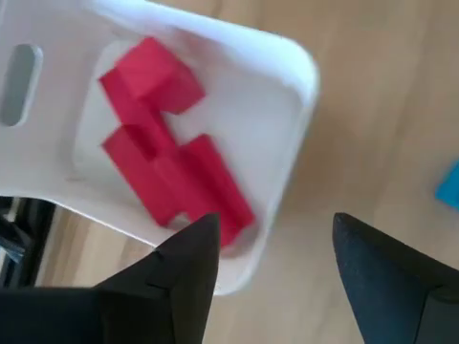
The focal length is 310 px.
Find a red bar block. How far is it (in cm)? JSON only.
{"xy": [131, 152], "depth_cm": 22.4}
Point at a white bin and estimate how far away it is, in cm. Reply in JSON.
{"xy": [37, 159], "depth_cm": 23.7}
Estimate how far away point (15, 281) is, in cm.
26.5
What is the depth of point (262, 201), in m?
0.24
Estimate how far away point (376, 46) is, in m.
0.22
